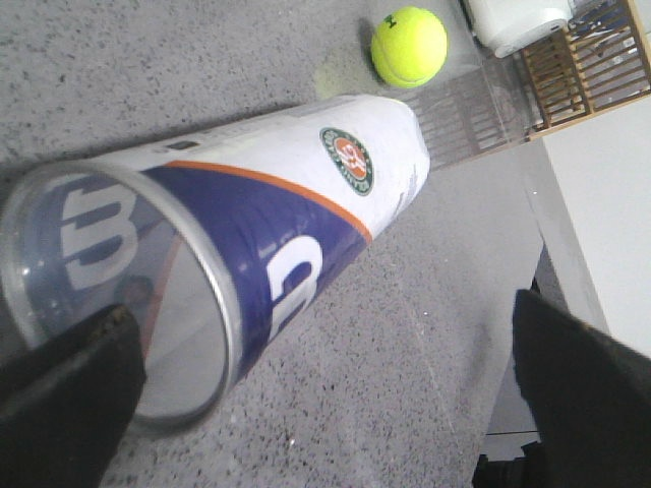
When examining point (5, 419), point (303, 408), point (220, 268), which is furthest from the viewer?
point (303, 408)

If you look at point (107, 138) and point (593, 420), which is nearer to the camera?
point (593, 420)

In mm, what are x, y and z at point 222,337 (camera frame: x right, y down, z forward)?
(-25, 27, 118)

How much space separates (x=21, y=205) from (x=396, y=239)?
0.941 feet

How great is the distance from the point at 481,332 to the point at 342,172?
0.375m

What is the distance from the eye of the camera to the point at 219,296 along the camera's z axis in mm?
111

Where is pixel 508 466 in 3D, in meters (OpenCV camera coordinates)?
(0.174, 0.234, 0.482)

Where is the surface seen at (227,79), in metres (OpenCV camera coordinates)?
(-0.052, -0.075, 0.265)

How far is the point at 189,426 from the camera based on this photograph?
0.410 ft

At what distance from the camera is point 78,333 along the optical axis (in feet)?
0.263

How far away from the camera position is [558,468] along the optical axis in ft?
0.274

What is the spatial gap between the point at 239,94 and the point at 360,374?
17.2 centimetres

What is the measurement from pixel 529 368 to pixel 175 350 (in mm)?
105

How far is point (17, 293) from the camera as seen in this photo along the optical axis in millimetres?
145

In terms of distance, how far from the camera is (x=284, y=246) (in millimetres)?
136

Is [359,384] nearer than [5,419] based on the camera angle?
No

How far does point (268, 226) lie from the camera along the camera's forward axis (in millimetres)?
133

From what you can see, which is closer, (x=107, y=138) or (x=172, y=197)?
(x=172, y=197)

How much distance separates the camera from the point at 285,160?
158 millimetres

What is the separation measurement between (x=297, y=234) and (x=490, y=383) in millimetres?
403

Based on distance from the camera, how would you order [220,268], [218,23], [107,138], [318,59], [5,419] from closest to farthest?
1. [5,419]
2. [220,268]
3. [107,138]
4. [218,23]
5. [318,59]

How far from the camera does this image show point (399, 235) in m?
0.398

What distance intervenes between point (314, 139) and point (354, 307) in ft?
0.501
